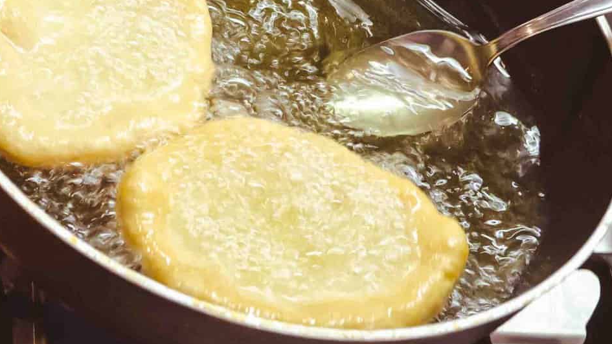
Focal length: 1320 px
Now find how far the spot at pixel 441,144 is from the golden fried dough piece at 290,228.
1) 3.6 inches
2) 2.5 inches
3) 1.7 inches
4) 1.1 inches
1) 3.6 inches
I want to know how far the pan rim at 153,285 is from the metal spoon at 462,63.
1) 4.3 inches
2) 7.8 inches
2) 7.8 inches
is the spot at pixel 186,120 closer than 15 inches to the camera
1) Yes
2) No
2) No
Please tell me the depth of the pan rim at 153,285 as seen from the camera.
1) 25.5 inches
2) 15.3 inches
2) 15.3 inches
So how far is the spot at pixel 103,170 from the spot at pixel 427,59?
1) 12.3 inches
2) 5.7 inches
2) 5.7 inches
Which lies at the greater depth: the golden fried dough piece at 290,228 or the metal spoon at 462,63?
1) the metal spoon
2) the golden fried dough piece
1) the metal spoon
